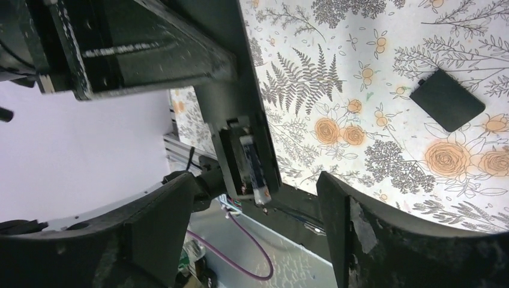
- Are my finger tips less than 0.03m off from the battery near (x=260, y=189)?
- Yes
